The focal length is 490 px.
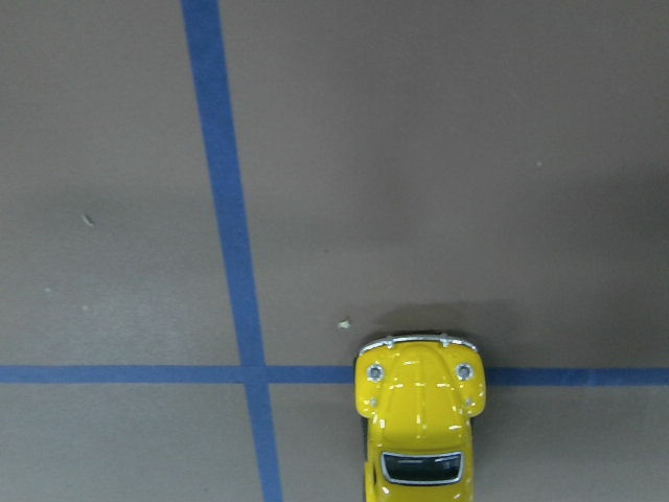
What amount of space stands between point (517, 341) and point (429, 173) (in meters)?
0.081

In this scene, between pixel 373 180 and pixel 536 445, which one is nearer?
pixel 373 180

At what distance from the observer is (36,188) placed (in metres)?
0.162

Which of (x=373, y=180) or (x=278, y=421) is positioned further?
(x=278, y=421)

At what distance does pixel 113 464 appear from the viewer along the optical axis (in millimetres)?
234

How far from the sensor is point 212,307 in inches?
7.30

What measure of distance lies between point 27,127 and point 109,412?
12.8 centimetres

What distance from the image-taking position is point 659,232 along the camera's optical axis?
0.537ft

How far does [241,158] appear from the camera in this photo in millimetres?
155

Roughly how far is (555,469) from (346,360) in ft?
0.390

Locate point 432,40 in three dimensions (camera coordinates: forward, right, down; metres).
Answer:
(0.135, 0.027, -0.059)

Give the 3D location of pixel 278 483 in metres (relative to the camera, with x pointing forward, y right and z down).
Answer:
(0.239, -0.028, 0.114)

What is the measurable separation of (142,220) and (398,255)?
0.294ft

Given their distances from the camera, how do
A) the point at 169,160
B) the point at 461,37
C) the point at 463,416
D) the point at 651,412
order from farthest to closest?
the point at 651,412
the point at 463,416
the point at 169,160
the point at 461,37

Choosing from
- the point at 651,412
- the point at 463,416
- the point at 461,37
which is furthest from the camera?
the point at 651,412

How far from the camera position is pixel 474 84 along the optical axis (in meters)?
0.141

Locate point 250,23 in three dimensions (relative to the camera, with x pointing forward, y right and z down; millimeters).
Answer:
(135, -23, -64)

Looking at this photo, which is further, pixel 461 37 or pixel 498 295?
pixel 498 295

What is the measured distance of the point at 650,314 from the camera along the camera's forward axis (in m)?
0.181

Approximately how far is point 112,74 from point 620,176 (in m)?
0.159

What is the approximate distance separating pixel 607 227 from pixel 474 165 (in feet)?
0.172

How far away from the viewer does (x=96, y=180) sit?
160 millimetres

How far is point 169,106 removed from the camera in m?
0.147
